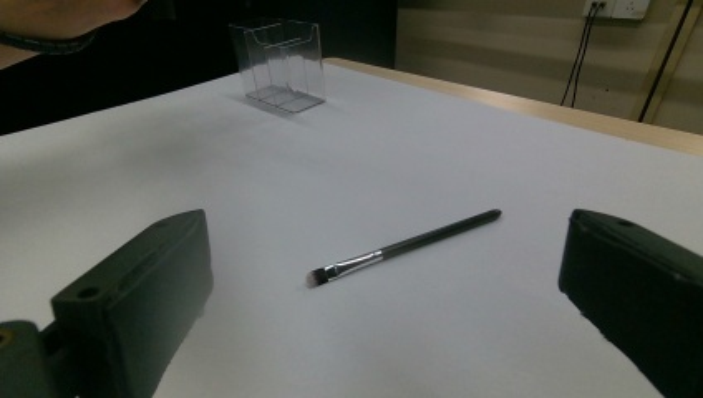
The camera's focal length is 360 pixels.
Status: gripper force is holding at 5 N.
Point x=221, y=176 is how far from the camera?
360 mm

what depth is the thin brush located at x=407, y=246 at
253 mm

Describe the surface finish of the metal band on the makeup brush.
shiny and silvery

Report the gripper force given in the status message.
The gripper force is 5 N.

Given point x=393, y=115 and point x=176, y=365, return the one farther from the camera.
Point x=393, y=115

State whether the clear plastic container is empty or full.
empty

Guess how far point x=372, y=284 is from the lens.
233 mm

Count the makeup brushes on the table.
one

